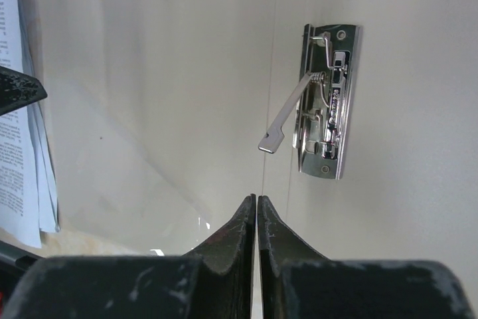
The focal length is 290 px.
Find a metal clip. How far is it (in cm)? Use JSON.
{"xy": [324, 100], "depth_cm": 18.8}
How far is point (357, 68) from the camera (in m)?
0.182
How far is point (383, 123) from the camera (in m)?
0.182
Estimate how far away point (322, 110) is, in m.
0.190
